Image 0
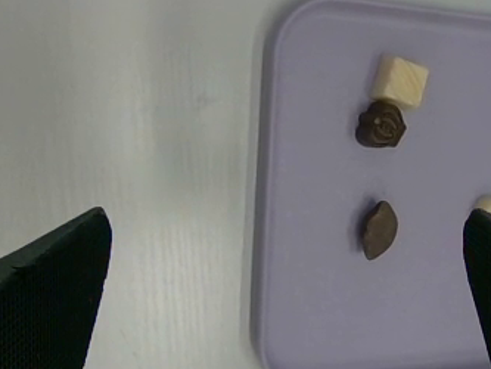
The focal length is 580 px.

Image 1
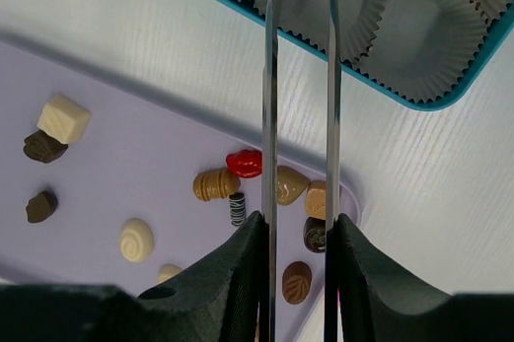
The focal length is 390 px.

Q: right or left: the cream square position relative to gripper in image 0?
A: Right.
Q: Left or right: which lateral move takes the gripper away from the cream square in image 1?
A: Right.
